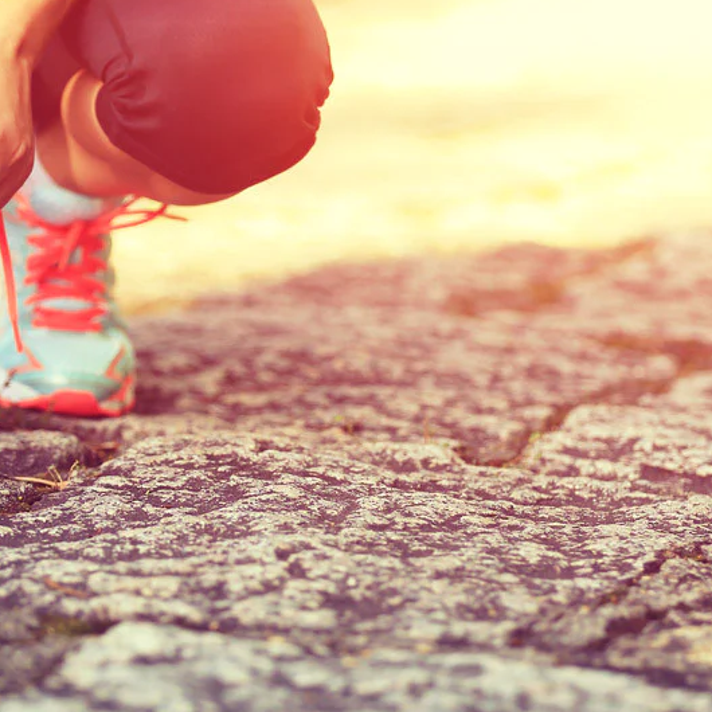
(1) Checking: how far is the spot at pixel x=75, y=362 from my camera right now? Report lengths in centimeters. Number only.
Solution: 140.7
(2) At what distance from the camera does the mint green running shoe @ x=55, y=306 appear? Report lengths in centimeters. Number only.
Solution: 144.3
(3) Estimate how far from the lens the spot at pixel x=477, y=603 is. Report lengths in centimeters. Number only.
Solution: 105.6
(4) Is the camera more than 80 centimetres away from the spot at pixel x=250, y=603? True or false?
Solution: true
